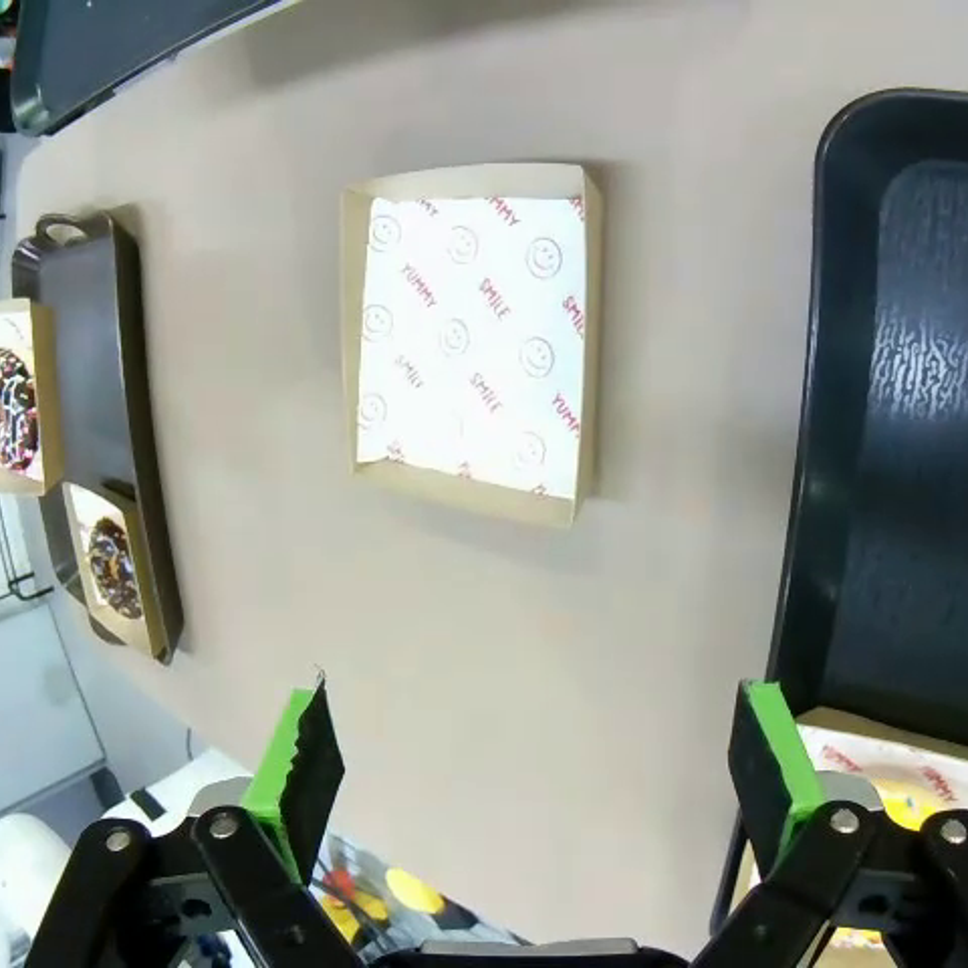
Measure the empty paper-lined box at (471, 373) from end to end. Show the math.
Actual span ≈ 15.6 cm
Opposite edges: (471, 166), (471, 509)
Span in the image = 509 - 166 = 343 px
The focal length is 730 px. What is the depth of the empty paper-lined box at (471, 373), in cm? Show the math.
Distance from the camera = focal length · actual span / span in the image = 730 · 15.6 / 343 = 33.2 cm
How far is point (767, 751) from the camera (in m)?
0.11
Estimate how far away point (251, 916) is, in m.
0.07
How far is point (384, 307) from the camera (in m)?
0.34
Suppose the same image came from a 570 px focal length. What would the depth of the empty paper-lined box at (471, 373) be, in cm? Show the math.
Distance from the camera = focal length · actual span / span in the image = 570 · 15.6 / 343 = 25.9 cm
